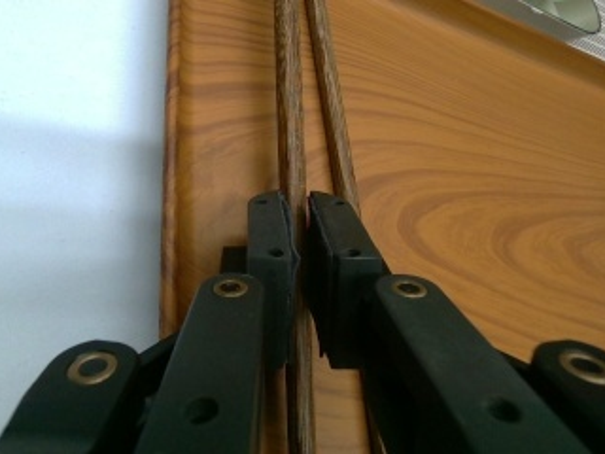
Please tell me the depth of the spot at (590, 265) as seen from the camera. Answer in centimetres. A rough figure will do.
19 centimeters
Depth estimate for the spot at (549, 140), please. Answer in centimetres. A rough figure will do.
21 centimeters
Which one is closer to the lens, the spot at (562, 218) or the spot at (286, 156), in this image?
the spot at (286, 156)
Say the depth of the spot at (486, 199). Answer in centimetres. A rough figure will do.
17 centimeters
